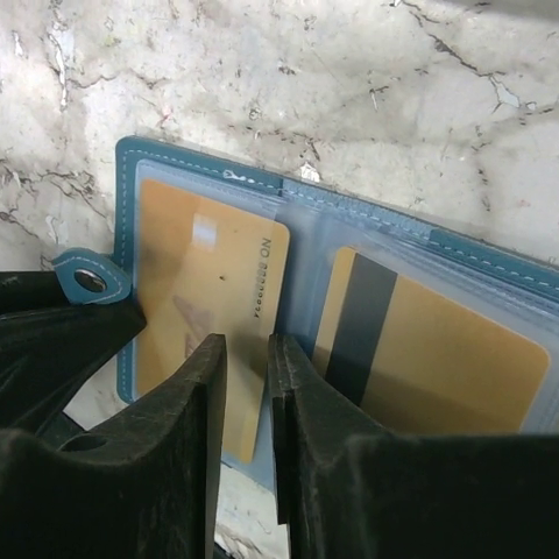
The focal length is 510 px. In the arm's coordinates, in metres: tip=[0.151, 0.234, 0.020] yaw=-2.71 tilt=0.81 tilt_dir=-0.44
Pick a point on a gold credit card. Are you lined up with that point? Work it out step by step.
Gold credit card: pixel (440, 372)
Where the gripper would land, going straight down: (258, 339)
Gap right in the image ~ 0.054 m
Gap up in the image ~ 0.004 m
Image right, in the arm's axes = (cos(yaw), sin(yaw)) = (cos(-2.71), sin(-2.71)) = (-0.908, -0.418)
Image up, in the arm's axes = (-sin(yaw), cos(yaw)) = (0.418, -0.908)
Move = gap right * image right + gap up * image up = 0.054 * (-0.908, -0.418) + 0.004 * (0.418, -0.908) = (-0.047, -0.026) m
Target = tip + move = (0.151, 0.234) + (-0.047, -0.026) = (0.104, 0.208) m
Distance to move = sqrt((-0.047)**2 + (-0.026)**2) = 0.054 m
Lined up (within 0.02 m)? 0.054 >= 0.02, so no
